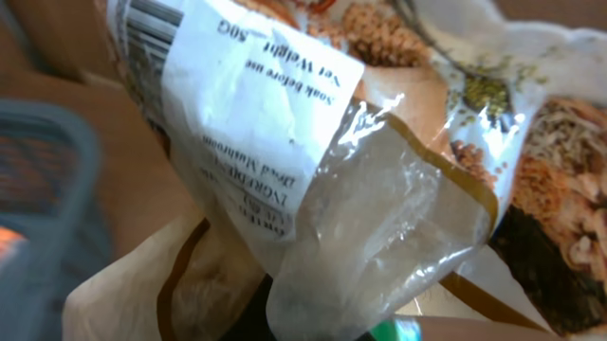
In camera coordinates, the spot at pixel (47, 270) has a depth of 44.9 centimetres.
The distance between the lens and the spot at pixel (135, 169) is 59.5 centimetres.
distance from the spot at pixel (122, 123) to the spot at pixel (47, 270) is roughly 30.9 centimetres
